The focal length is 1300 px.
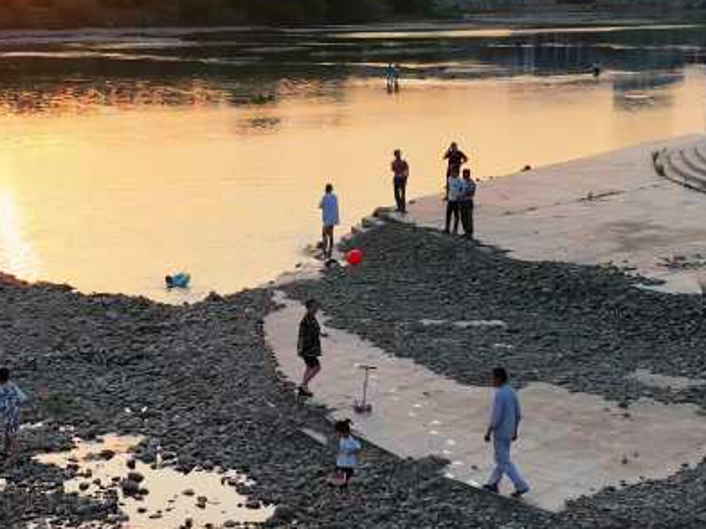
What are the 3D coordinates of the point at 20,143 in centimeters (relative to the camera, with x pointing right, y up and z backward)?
(-1321, 483, -5101)

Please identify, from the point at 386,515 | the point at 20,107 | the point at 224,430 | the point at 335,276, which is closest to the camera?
the point at 386,515

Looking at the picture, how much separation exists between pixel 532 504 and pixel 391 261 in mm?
12995

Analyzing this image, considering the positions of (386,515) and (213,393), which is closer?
(386,515)

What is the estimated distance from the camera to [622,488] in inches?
590

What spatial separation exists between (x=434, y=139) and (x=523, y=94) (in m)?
20.2

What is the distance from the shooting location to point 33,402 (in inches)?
746

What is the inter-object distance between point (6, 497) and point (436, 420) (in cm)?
570

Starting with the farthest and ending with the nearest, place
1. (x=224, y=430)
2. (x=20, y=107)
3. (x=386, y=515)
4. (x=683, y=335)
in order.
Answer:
(x=20, y=107) > (x=683, y=335) > (x=224, y=430) > (x=386, y=515)

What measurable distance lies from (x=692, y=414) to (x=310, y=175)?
1040 inches

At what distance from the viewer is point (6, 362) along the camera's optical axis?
2092 centimetres

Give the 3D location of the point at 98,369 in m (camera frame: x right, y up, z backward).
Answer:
(-4.08, -1.69, -20.67)

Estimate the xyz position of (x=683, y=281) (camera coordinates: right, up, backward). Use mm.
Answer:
(5907, -302, -23578)

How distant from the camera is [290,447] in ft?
56.0

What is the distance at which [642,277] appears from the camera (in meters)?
23.8

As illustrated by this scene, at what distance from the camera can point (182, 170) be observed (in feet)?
145

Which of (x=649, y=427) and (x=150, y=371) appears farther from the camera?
(x=150, y=371)

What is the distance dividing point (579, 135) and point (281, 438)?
38440mm

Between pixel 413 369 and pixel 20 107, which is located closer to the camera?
pixel 413 369

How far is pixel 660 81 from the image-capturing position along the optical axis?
3083 inches

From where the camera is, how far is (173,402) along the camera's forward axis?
1896 cm

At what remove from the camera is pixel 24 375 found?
20.3 m

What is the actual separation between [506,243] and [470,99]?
41.5m
